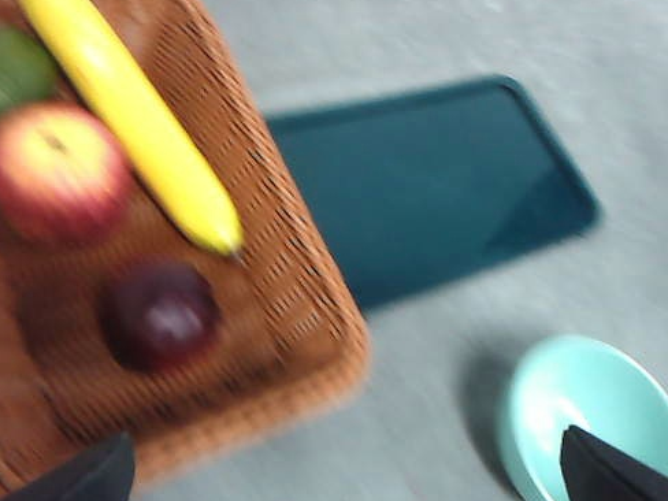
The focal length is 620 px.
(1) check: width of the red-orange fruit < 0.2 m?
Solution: yep
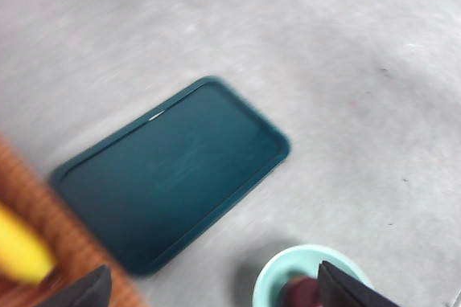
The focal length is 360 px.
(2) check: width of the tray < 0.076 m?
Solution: nope
